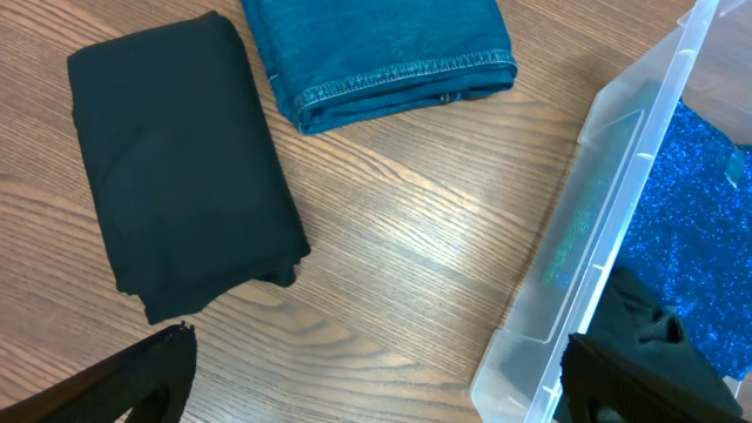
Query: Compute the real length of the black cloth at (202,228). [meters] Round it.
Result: ~0.23 m
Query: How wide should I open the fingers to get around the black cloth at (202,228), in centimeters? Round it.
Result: ~15 cm
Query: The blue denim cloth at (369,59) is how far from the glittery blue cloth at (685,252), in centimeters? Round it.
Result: ~32 cm
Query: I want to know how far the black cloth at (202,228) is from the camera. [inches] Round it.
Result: ~12 in
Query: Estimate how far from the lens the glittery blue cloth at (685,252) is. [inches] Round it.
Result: ~13 in
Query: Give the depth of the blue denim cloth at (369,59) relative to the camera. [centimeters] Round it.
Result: ~31 cm
